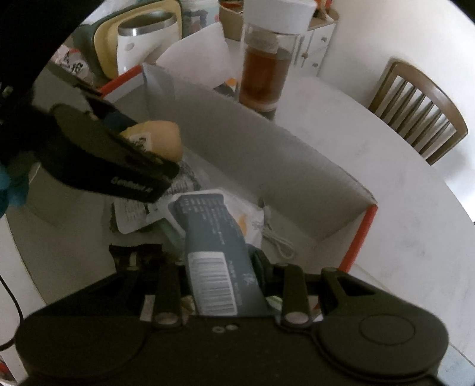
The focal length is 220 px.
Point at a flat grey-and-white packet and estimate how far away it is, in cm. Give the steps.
Pixel: (217, 235)
Edges: (185, 267), (248, 248)
Size in pixels = sqrt((248 - 185)^2 + (267 - 248)^2) = 66 px
Actual size ≈ 3.1 cm
Distance = focal length * actual size / size in pixels = 220 * 3.1 / 66 = 10.3 cm
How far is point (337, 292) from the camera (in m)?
0.068
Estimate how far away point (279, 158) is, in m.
0.187
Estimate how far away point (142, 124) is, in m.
0.177
